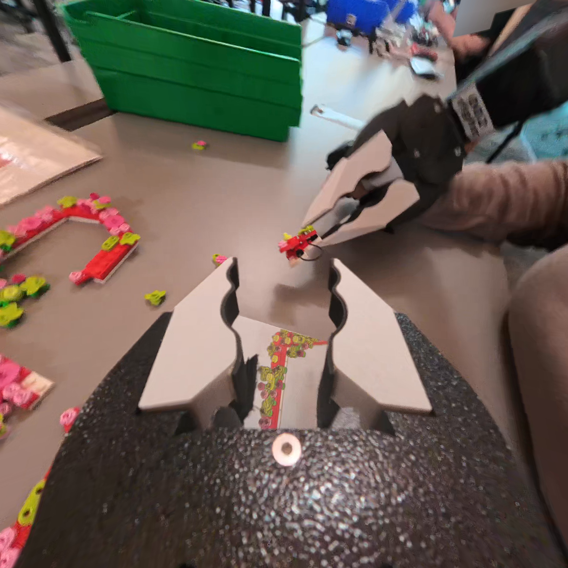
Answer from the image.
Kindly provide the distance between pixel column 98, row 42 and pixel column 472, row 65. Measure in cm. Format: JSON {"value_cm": 172.2}
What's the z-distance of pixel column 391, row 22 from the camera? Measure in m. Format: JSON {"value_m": 1.329}
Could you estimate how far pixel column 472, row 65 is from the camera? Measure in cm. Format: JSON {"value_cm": 122.0}
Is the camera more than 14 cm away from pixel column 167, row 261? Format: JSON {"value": true}
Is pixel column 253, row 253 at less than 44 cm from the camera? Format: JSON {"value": true}
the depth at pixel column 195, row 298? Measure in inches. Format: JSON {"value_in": 3.9}
